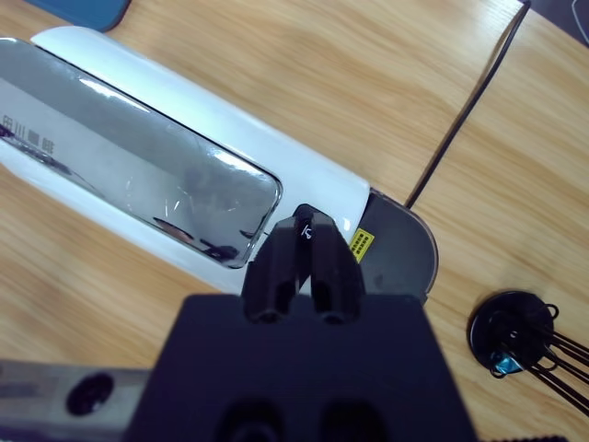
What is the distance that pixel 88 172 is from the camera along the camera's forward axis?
0.131 meters

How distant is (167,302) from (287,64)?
0.338 meters

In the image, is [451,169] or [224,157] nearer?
[224,157]

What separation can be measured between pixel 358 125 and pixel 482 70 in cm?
16.1

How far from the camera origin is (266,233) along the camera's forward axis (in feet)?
0.422

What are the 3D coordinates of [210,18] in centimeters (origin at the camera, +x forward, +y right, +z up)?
(32.6, -11.0, 25.9)

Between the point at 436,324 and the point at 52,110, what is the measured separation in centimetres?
41.2

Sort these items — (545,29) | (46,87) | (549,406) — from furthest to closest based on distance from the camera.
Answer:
1. (549,406)
2. (545,29)
3. (46,87)

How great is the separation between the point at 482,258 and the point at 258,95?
0.346 m

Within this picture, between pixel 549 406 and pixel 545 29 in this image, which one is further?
pixel 549 406

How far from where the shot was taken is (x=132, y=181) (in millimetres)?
130

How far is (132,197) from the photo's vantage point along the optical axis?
13.1 centimetres

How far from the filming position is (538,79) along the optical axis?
320 millimetres

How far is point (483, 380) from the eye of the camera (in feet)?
1.181

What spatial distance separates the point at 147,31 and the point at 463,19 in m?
0.381

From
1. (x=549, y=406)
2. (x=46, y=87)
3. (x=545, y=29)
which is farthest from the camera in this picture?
(x=549, y=406)

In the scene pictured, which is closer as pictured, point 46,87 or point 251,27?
point 46,87

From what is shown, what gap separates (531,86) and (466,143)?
0.103m

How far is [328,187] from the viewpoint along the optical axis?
0.444 ft

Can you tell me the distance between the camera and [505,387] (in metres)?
0.360

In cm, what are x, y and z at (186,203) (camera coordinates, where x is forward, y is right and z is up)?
(12.9, -5.5, 1.4)

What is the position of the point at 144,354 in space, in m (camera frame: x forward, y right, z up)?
(0.369, -0.212, -0.165)

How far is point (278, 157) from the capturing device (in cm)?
13.6
